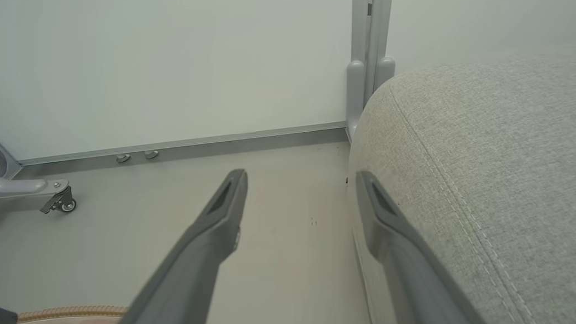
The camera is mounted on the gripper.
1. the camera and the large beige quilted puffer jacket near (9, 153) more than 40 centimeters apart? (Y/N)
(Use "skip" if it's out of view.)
skip
